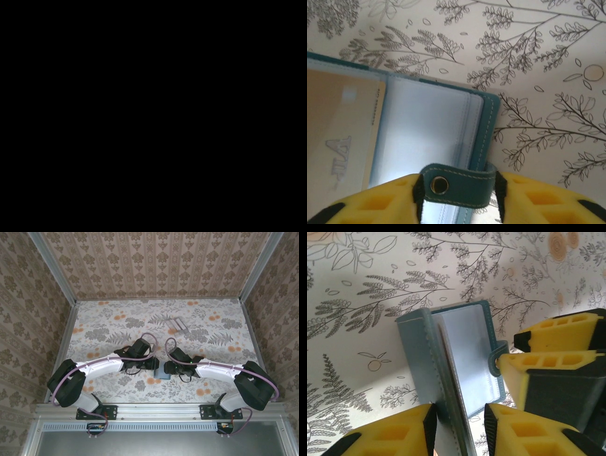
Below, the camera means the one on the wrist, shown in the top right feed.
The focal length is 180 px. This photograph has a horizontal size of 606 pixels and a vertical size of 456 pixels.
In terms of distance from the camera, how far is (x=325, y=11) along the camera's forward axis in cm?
15.6

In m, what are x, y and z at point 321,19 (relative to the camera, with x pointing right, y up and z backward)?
(-0.119, 0.081, -0.158)

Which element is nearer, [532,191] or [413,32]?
[532,191]

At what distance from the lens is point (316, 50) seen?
162 millimetres

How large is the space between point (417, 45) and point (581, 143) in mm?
120

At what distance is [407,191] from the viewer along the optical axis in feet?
0.228

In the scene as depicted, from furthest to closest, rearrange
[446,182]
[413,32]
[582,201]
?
[413,32]
[446,182]
[582,201]

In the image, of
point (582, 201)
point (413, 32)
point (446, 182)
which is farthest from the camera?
point (413, 32)

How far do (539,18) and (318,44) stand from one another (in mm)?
180

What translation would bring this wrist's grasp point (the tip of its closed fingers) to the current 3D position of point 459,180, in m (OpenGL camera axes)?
(0.000, 0.002, 0.005)

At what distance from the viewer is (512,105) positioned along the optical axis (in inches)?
4.34

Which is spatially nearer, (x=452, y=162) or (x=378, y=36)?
(x=452, y=162)

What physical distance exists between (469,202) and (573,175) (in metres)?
0.061

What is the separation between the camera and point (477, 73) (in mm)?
116

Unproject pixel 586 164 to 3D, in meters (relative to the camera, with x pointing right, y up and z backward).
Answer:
(0.071, -0.029, -0.099)

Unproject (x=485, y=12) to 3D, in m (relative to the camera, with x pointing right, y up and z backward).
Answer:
(0.017, 0.062, -0.113)

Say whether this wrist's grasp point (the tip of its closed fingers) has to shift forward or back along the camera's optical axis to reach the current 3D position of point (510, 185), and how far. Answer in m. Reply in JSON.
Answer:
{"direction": "back", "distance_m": 0.020}

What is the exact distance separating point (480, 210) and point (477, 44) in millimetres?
108

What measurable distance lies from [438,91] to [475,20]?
0.166 ft

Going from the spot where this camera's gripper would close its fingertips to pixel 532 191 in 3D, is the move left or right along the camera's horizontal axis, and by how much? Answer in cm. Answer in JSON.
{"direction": "right", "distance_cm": 2.8}

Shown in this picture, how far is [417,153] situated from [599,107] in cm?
11.0

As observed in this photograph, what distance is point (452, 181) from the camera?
0.088m

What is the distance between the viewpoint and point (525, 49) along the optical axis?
106 millimetres

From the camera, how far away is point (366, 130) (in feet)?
0.383

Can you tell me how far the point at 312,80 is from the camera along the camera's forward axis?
87 millimetres

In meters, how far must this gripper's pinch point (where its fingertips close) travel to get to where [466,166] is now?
0.023

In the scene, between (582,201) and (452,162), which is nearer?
(582,201)
